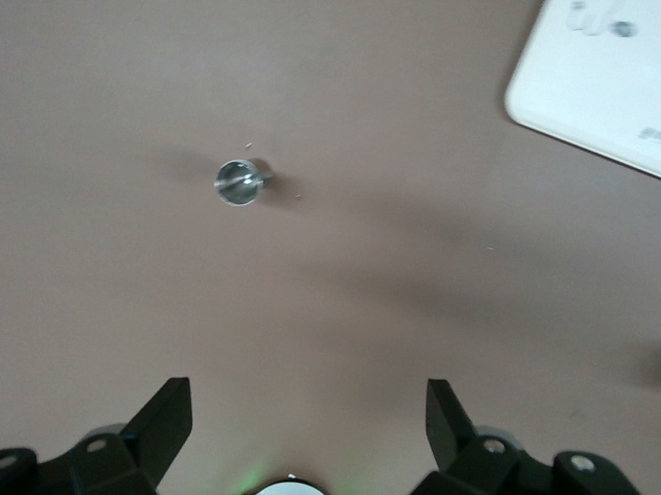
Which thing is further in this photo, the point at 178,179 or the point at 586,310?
the point at 586,310

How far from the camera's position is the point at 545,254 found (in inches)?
22.12

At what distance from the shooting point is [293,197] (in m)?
0.539

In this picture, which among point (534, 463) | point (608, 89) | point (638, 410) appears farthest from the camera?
point (638, 410)

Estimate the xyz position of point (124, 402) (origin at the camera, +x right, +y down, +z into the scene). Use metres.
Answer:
(-0.330, 0.238, 0.626)

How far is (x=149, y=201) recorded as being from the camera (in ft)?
1.769

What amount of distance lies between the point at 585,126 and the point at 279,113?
0.393 m

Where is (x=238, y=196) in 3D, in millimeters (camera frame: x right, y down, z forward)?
(-103, -60, 432)

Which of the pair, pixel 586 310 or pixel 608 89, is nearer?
pixel 608 89

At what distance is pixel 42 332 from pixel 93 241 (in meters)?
0.172

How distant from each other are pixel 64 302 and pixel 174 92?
1.131 feet

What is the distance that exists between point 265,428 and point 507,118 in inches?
22.80

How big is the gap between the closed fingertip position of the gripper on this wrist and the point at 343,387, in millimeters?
480

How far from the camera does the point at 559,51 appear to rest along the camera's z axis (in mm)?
487

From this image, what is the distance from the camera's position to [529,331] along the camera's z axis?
595 mm

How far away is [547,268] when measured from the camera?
0.568 metres

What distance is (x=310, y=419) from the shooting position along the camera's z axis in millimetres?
636

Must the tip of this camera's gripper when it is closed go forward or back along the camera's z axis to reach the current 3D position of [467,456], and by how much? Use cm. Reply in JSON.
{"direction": "back", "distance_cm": 6.3}

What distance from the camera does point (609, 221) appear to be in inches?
21.62

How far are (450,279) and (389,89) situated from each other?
0.895 ft

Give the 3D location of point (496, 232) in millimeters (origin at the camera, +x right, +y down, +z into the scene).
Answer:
(225, -27, 553)

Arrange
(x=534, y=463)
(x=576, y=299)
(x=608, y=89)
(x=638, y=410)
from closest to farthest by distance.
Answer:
(x=534, y=463), (x=608, y=89), (x=576, y=299), (x=638, y=410)

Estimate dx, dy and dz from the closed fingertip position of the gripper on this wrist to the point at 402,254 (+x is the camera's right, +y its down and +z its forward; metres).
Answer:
(0.106, -0.059, 0.397)

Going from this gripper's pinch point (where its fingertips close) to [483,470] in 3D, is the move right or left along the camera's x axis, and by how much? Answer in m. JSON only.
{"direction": "right", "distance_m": 0.046}

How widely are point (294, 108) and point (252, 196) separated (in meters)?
0.147

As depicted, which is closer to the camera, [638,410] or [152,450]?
[152,450]

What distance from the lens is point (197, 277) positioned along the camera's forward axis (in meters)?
0.570
